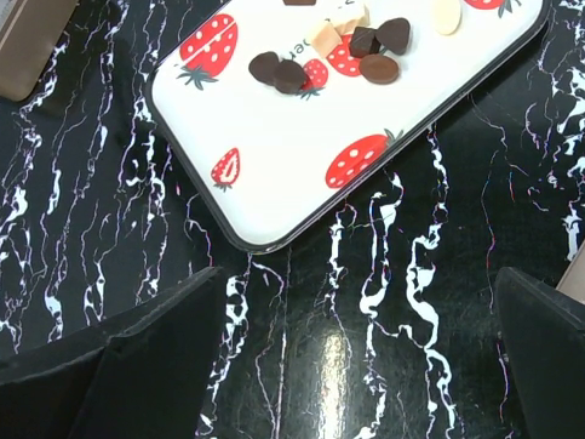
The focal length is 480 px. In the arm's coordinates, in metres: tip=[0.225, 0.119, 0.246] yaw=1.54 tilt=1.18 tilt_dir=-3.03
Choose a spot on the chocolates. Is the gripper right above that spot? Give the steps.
Chocolates: pixel (336, 38)
Where the gripper would land: (460, 327)
Offset right in the image ≈ -0.099 m
Offset up in the image ≈ 0.273 m
Image right, in the arm's axes = (cos(yaw), sin(yaw)) = (cos(1.54), sin(1.54)) = (0.031, 1.000)
Image up, in the arm's axes = (-sin(yaw), cos(yaw)) = (-1.000, 0.031)
Move = offset right · image right + offset up · image up = -0.099 · (0.031, 1.000) + 0.273 · (-1.000, 0.031) = (-0.276, -0.091) m
Target = tip + move = (0.225, 0.119) + (-0.276, -0.091) = (-0.051, 0.028) m
Length of the move = √((-0.276)² + (-0.091)²) = 0.291 m
Lined up (within 0.02 m)? 0.291 ≥ 0.02, so no
